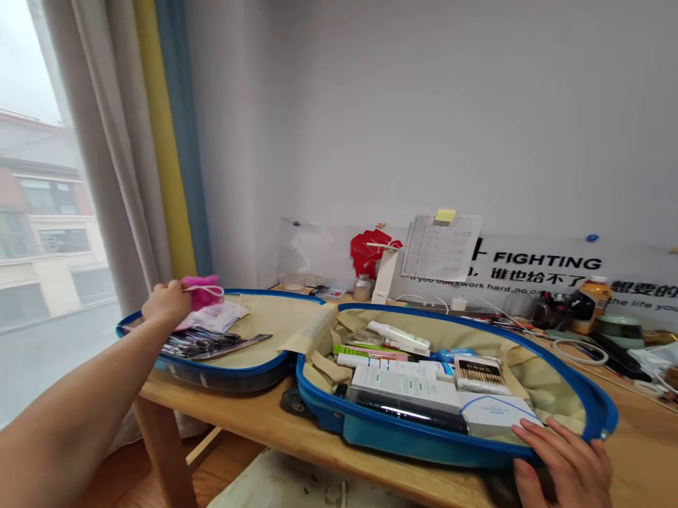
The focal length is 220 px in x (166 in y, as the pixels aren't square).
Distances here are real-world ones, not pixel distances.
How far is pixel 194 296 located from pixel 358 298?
0.54 meters

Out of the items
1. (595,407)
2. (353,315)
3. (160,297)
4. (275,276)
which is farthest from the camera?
(275,276)

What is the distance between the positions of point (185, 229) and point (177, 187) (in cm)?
16.7

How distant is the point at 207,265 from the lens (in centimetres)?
91.0

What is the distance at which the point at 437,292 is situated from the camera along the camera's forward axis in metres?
0.81

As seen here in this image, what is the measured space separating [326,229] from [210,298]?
743 mm

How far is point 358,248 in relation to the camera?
86.5cm

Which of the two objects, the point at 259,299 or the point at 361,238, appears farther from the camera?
the point at 361,238

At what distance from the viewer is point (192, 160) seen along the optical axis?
2.424 ft

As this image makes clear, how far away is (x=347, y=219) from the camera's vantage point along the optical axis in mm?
1393

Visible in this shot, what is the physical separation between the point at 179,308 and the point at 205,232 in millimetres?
549

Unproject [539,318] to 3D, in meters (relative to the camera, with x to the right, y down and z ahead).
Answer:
(0.615, 0.261, 0.654)

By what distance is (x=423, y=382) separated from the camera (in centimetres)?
36.3

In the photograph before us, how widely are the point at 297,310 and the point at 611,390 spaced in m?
0.68

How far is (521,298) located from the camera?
0.72 m

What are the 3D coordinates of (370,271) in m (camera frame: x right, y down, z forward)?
(0.127, 0.089, 0.854)

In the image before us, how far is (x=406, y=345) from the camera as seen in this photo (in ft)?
1.53

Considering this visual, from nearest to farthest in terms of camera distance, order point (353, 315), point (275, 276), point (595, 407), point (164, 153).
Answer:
point (595, 407), point (353, 315), point (164, 153), point (275, 276)

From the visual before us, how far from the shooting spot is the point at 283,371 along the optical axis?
0.38m

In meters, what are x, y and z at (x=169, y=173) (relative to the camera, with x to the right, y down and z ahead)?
(-0.477, -0.302, 0.669)

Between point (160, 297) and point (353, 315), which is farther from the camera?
point (353, 315)

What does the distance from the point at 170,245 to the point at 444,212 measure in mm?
880

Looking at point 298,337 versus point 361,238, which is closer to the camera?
point 298,337
